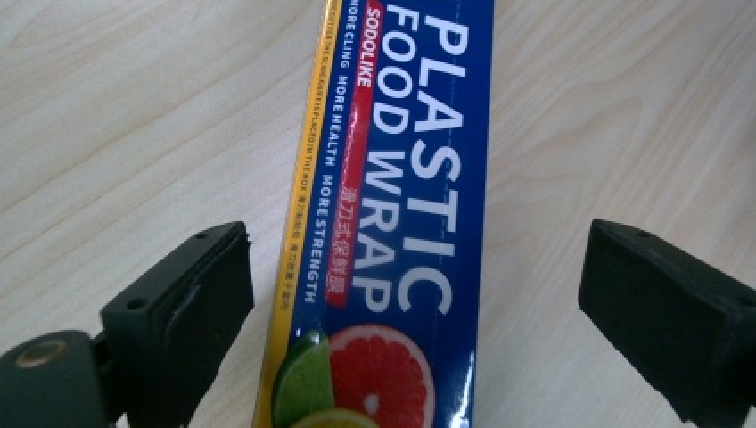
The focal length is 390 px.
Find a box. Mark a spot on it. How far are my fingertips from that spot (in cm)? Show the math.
Where the fingertips would meet: at (411, 239), depth ≈ 11.4 cm
Box: at (368, 366), depth ≈ 8.9 cm
Forward = object depth − fingertip depth = 8.9 − 11.4 = -2.5 cm
Right of the fingertips ≈ -1.2 cm
Down from the fingertips ≈ 2.7 cm
Distance = √(forward² + right² + down²) = √((-2.5)² + (-1.2)² + 2.7²) = 3.9 cm
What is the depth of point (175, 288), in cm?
6.5
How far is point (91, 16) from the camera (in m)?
0.147
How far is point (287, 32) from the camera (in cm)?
16.2
